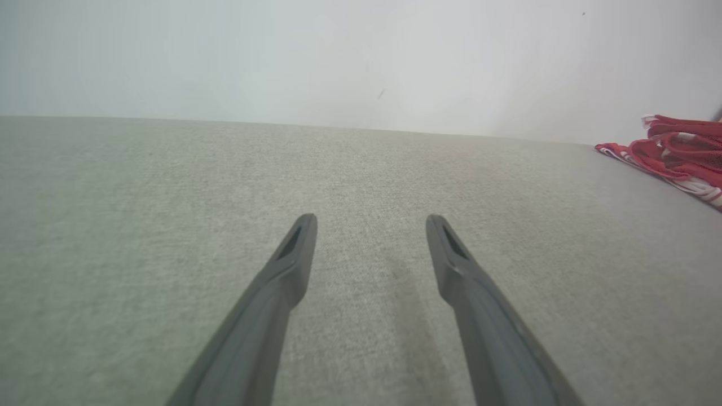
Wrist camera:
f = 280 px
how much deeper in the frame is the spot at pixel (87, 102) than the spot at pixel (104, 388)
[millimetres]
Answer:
by 276 millimeters
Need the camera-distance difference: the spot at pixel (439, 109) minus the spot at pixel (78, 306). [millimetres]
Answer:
By about 437 millimeters.
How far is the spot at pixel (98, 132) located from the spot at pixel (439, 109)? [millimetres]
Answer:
Around 498 millimeters.
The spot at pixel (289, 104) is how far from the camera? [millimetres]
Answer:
About 433 millimeters from the camera.
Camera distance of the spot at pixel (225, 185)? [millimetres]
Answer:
Estimated at 153 millimeters.
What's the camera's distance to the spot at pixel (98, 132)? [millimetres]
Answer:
About 185 millimeters.
